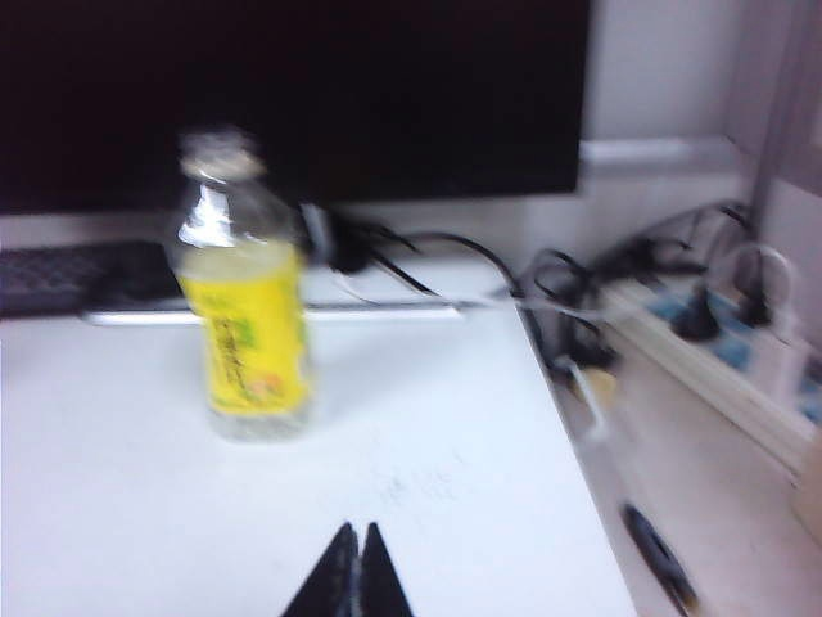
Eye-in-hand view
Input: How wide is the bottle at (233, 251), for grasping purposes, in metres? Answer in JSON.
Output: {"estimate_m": 0.056}
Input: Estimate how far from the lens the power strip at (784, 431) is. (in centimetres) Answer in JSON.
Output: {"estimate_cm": 37.5}
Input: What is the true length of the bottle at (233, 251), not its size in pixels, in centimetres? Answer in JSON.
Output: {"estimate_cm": 17.0}
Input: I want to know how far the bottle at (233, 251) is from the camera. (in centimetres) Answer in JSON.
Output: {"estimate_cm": 28.2}
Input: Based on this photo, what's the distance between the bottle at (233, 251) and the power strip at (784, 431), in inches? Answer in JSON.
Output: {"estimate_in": 13.9}
